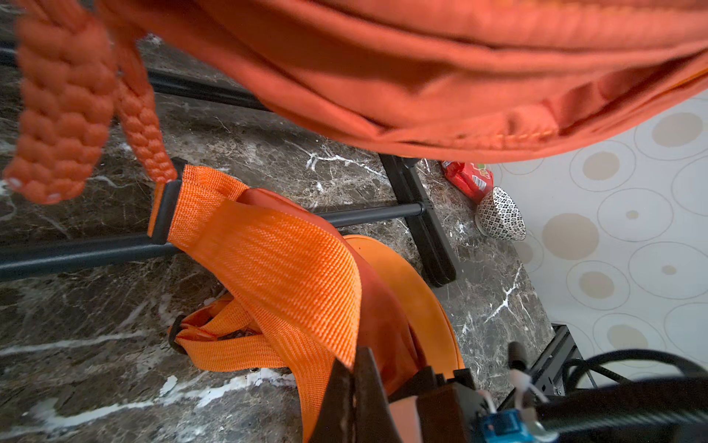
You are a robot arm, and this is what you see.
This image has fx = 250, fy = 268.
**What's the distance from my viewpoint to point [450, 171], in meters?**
0.540

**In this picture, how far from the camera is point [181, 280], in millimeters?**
211

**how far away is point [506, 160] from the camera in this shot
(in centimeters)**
10.9

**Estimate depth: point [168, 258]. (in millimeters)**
211

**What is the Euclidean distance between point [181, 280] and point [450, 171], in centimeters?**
51.2

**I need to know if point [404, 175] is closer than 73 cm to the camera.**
Yes

